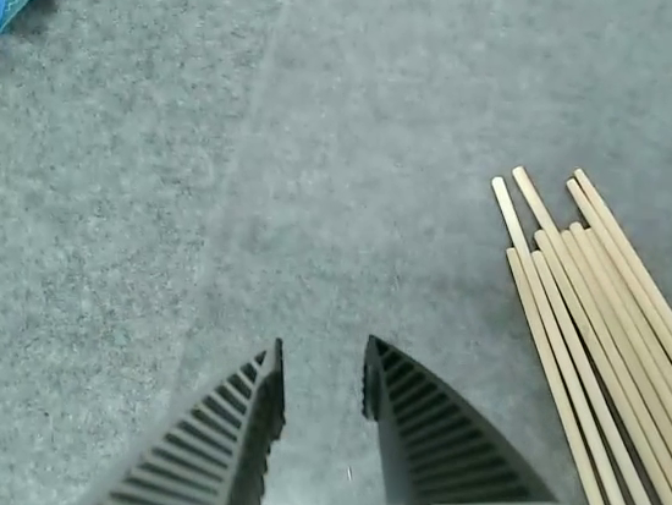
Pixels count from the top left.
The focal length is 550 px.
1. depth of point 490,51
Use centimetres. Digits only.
29.8
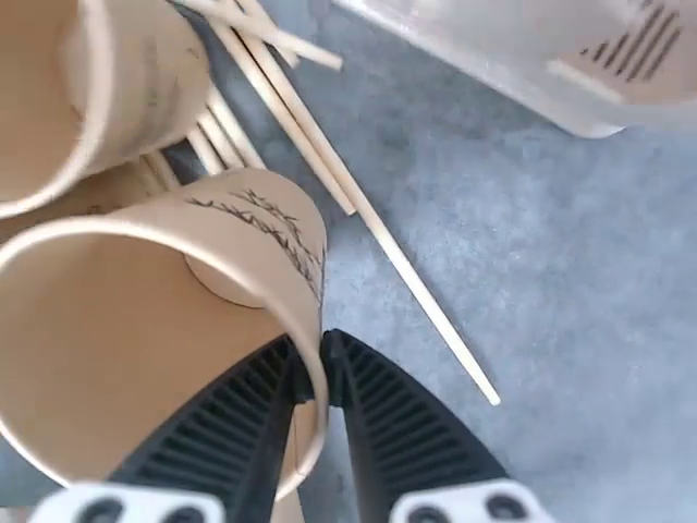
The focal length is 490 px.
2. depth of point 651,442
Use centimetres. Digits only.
21.8
